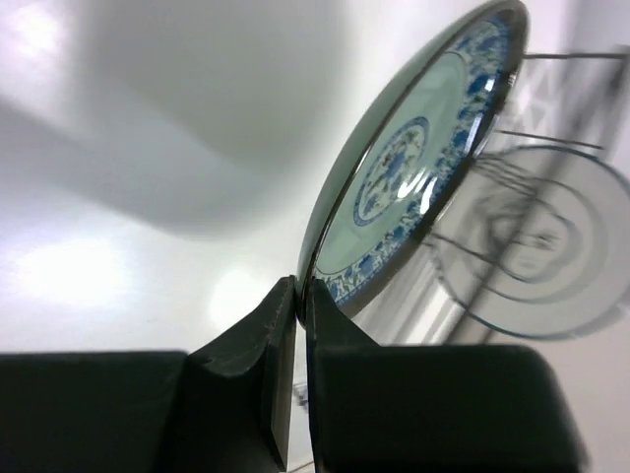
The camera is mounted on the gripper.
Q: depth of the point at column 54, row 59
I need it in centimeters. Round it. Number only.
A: 13
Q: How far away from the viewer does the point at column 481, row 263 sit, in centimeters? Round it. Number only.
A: 45
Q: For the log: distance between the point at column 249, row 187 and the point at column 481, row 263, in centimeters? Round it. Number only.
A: 33
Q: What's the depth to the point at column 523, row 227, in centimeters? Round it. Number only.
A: 43
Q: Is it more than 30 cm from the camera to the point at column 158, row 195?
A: No.
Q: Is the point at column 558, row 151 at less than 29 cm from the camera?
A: No.
